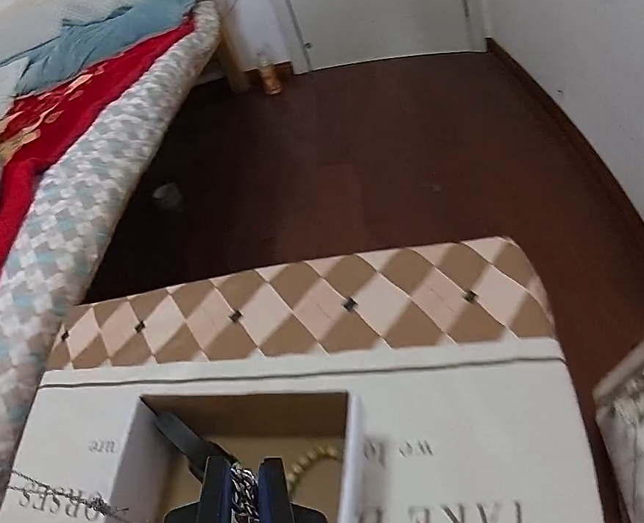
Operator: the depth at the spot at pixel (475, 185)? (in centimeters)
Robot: 126.1
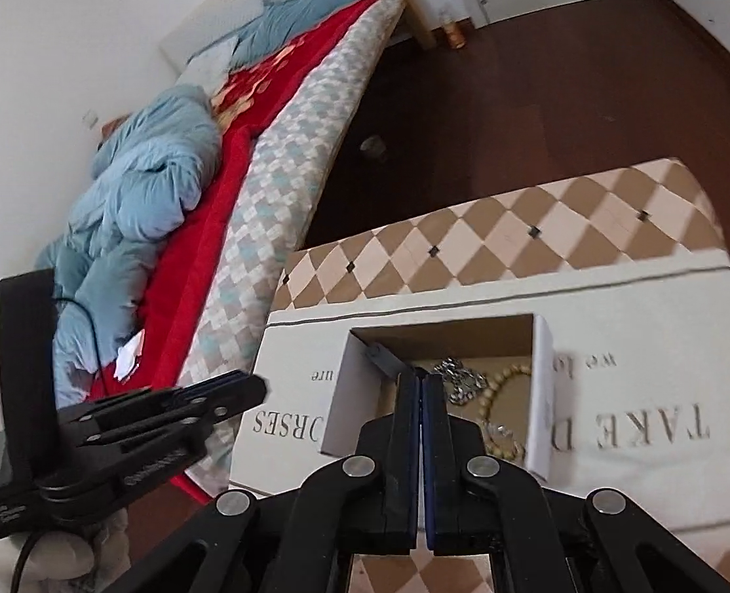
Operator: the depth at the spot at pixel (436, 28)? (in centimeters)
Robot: 177.5
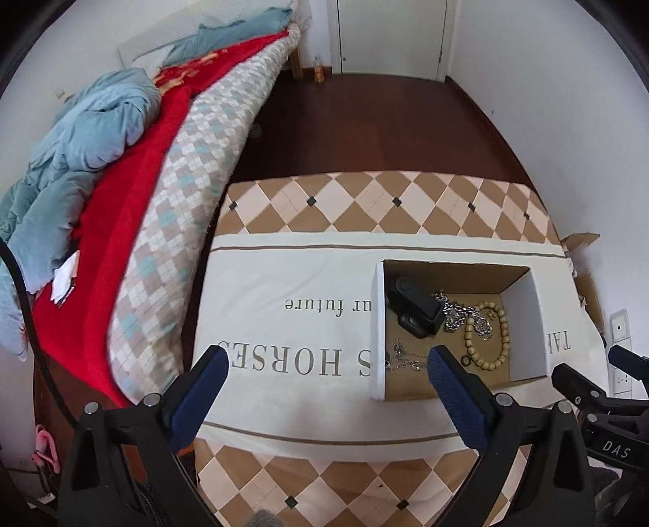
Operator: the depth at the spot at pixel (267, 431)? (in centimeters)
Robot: 22.1
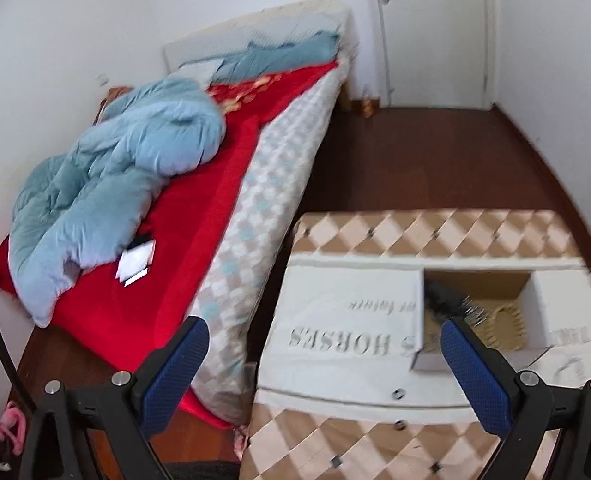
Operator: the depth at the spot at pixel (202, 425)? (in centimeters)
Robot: 73.5
